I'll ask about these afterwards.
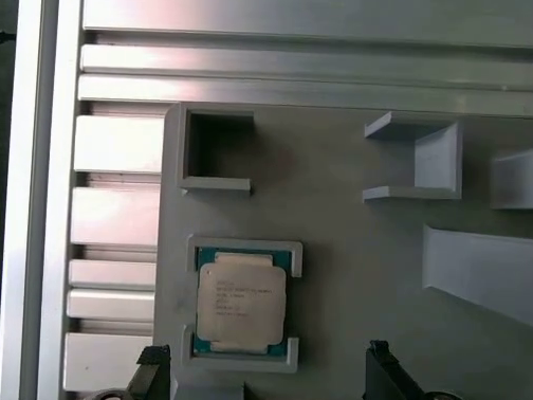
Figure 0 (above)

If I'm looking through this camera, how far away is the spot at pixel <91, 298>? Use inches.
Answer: 8.9 in
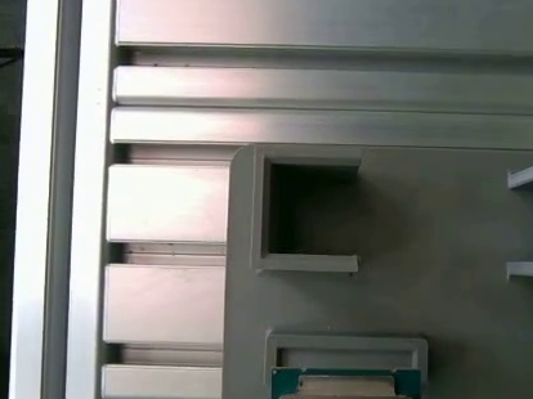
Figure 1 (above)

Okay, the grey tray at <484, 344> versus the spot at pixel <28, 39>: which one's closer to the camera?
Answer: The grey tray at <484, 344>
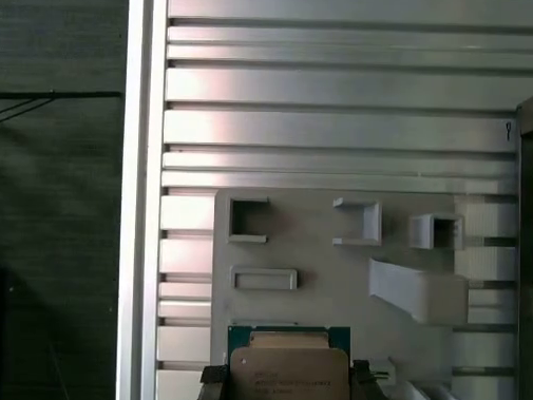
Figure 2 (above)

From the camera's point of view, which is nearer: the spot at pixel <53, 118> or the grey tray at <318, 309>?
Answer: The grey tray at <318, 309>
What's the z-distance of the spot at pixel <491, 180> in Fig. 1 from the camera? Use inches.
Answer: 7.5 in
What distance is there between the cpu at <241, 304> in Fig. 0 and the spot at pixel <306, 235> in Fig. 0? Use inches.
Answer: 1.9 in
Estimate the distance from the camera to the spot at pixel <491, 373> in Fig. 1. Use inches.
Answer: 7.2 in
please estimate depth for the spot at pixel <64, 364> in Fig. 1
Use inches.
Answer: 8.2 in
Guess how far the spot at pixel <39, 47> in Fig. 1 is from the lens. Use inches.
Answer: 8.7 in
